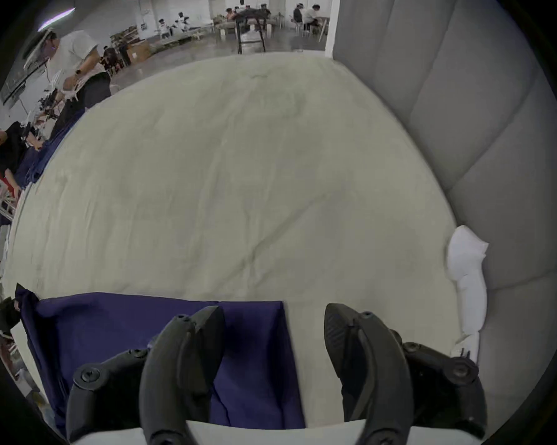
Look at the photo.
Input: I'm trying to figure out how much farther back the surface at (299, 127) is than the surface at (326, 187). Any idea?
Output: 4.2 cm.
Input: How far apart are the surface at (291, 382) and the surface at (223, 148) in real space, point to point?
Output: 25.3 cm.
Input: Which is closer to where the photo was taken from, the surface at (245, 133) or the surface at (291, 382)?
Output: The surface at (291, 382).
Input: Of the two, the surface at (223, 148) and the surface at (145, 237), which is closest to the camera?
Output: The surface at (145, 237).
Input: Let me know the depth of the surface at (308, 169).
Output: 19.2 cm.
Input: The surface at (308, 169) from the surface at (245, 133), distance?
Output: 10.0 cm.
